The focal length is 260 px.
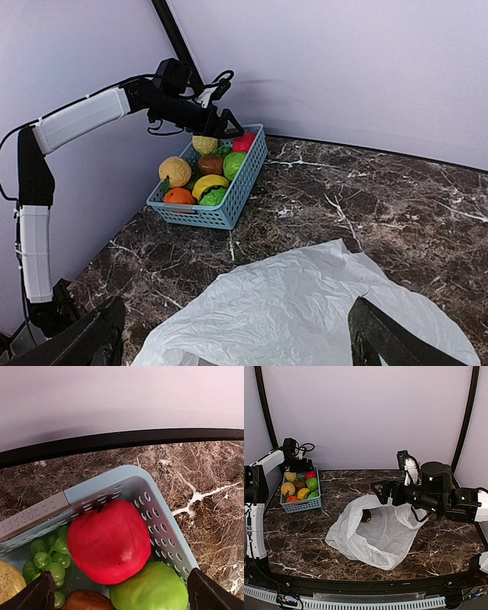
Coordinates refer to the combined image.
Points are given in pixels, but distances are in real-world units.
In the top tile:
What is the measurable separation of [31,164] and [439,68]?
2.428 feet

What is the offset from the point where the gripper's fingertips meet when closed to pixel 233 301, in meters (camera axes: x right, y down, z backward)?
(-0.003, 0.044, -0.105)

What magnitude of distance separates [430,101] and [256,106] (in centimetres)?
48.5

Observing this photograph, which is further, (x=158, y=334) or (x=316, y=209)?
(x=316, y=209)

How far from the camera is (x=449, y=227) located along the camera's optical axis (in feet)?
1.15

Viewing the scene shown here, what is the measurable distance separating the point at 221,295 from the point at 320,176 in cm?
42.3

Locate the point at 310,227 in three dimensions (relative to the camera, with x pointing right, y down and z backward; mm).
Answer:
(139, 82, -477)

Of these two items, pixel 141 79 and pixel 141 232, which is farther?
pixel 141 232

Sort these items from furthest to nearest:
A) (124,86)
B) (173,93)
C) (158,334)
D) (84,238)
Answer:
(84,238) → (173,93) → (124,86) → (158,334)

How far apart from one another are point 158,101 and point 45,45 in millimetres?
368

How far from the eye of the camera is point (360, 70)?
48.7 cm

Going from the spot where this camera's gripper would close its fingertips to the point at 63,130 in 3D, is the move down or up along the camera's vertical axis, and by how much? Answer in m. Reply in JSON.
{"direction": "up", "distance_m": 0.139}

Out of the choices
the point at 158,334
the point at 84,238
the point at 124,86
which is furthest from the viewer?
the point at 84,238

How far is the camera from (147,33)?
2.170 ft

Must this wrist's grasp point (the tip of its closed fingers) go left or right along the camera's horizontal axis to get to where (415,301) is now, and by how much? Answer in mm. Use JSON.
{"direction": "right", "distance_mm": 150}

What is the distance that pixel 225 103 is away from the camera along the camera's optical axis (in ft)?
2.74

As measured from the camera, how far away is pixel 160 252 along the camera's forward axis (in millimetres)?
563

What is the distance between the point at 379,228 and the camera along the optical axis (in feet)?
1.36

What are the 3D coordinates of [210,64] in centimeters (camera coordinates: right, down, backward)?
(-8.1, -36.7, -74.6)

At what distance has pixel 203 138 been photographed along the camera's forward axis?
68.5cm

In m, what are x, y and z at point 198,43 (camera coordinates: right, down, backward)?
(-0.117, -0.424, -0.711)

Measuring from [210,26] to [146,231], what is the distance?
0.58 metres

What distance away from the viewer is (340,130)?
2.063ft

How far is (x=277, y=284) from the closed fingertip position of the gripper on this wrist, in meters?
0.11

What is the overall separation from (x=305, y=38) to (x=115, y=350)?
0.62m

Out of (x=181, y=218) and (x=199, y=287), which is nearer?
(x=199, y=287)

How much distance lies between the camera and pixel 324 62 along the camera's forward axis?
1.730ft
